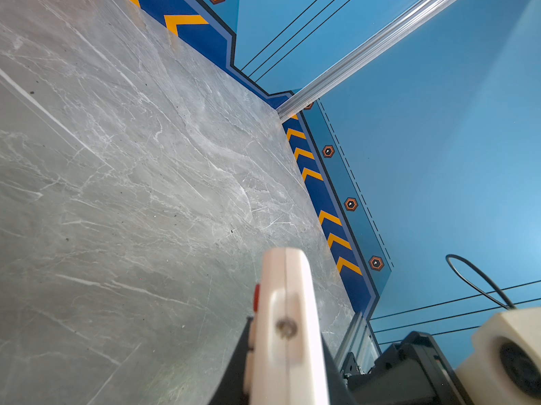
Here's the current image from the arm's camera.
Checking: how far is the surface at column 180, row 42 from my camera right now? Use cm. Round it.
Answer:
49 centimeters.
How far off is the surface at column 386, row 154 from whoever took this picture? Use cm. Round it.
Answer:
72 centimeters.
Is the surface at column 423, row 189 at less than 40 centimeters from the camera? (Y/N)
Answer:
N.
